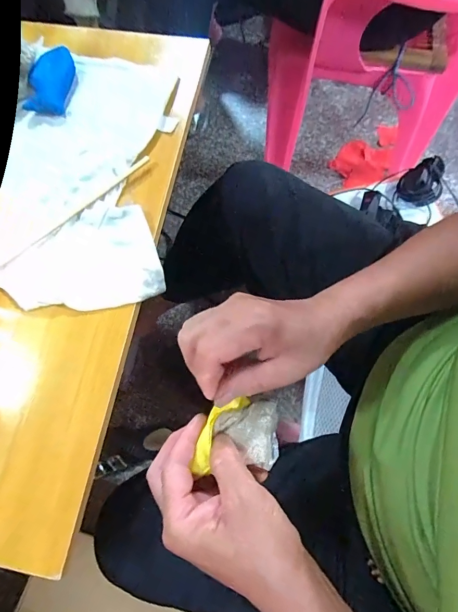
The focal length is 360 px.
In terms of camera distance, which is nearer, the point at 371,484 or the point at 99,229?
the point at 371,484

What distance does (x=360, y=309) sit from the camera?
0.897ft

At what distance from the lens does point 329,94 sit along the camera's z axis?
1042mm

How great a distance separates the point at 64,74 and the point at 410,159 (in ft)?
2.485

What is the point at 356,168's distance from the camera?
3.203ft

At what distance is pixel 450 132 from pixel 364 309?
0.998m

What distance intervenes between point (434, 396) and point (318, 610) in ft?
0.515

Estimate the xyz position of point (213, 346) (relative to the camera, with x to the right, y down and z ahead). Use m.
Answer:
(-0.010, 0.026, 0.238)

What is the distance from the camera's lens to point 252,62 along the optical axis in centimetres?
105.7

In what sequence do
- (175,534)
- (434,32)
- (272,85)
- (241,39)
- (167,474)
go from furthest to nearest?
(241,39) → (272,85) → (434,32) → (167,474) → (175,534)

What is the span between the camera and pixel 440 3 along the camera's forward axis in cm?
50.3

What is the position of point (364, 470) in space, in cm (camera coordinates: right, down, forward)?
(12.1, 14.7, 32.4)

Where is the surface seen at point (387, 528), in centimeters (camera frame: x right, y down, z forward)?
(12.8, 17.9, 29.2)

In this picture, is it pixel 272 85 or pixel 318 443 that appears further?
pixel 272 85

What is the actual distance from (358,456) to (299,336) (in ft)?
0.544

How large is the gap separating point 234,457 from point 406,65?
752mm

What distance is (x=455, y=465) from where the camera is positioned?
0.698ft

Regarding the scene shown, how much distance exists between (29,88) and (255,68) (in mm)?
824

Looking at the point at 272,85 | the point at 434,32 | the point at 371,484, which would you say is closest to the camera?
the point at 371,484

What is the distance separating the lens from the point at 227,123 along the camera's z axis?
3.395 ft

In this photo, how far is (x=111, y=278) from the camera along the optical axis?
0.384 m

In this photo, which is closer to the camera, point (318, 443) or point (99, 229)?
point (99, 229)

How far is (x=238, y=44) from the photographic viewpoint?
1022 mm
